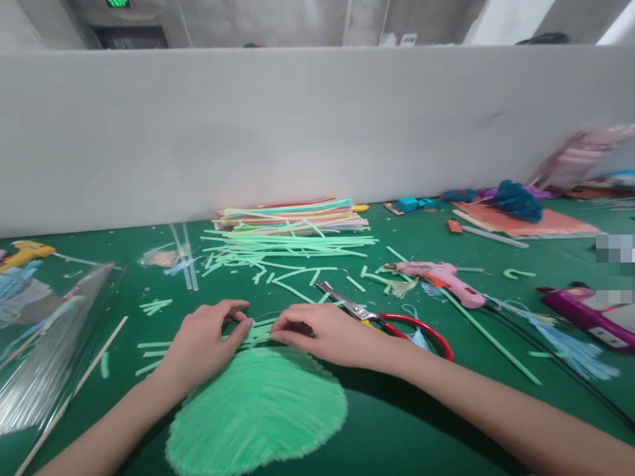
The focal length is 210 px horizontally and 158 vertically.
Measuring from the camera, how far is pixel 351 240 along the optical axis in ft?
1.555

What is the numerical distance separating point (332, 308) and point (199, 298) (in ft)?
0.747

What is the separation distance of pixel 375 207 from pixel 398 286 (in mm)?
352

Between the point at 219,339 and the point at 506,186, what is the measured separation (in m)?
0.801

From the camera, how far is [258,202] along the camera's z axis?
110.0 centimetres

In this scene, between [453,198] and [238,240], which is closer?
[238,240]

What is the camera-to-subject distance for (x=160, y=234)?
1.527 feet

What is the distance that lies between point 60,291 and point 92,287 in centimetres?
6.7

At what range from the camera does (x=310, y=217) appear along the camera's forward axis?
0.483 meters

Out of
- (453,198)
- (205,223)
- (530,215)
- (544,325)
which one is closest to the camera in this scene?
(544,325)

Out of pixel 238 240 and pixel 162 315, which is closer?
pixel 162 315

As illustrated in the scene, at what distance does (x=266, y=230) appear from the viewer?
0.443 meters

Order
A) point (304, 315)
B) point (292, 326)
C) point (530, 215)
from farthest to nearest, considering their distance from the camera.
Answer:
point (530, 215) > point (292, 326) > point (304, 315)

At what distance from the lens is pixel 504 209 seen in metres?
0.646

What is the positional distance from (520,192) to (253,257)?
69.5cm

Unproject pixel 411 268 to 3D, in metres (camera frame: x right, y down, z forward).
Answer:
(0.159, 0.071, 0.399)

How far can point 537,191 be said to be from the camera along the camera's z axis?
713 millimetres

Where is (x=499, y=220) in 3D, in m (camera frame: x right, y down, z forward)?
(0.446, -0.057, 0.611)

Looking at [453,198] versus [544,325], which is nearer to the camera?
[544,325]

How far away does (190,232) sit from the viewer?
48.5 cm

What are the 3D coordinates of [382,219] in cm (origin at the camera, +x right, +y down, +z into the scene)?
(16.5, -6.4, 58.9)

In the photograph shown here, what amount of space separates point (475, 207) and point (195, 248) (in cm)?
75.2

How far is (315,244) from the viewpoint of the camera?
454 millimetres
